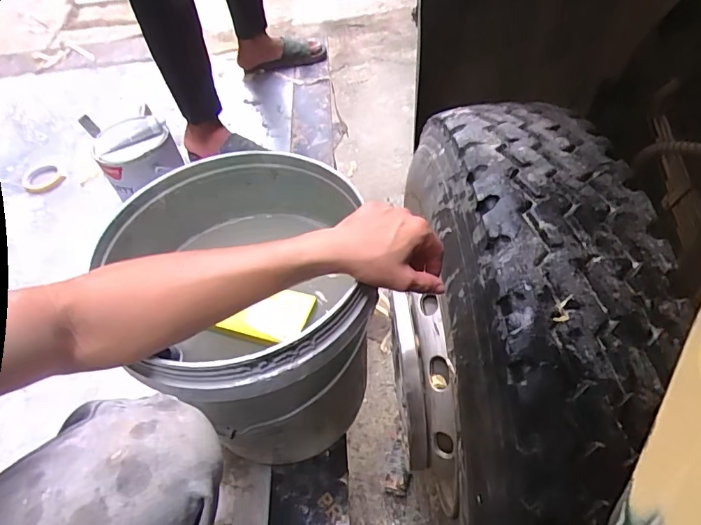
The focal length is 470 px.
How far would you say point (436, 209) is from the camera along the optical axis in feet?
2.435

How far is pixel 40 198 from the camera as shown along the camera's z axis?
3.458 ft

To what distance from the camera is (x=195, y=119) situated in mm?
1028

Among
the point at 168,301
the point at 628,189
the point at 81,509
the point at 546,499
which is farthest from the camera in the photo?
the point at 628,189

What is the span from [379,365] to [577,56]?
1.106m

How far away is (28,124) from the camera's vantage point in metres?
1.217

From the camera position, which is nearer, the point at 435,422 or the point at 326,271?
the point at 326,271

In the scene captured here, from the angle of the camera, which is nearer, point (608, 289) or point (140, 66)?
point (608, 289)

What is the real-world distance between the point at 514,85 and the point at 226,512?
1.312 metres

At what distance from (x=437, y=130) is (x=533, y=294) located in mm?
417

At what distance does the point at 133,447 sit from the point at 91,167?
3.108ft

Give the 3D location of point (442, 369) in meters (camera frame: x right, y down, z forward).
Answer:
(0.166, 0.194, 0.848)

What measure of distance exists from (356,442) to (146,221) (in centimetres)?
109.6

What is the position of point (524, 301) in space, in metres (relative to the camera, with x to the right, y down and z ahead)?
(0.203, 0.046, 0.548)

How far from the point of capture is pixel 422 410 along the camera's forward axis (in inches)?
33.64

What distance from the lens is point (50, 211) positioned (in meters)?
1.038

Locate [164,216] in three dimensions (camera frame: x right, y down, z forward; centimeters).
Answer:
(-23.2, -5.8, 58.6)

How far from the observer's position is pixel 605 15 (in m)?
1.208

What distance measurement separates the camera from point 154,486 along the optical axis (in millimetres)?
321

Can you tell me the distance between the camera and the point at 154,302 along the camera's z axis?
38.6 cm

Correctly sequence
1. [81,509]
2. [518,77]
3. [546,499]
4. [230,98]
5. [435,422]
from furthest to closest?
[518,77] → [230,98] → [435,422] → [546,499] → [81,509]

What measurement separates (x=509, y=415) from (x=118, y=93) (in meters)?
1.261
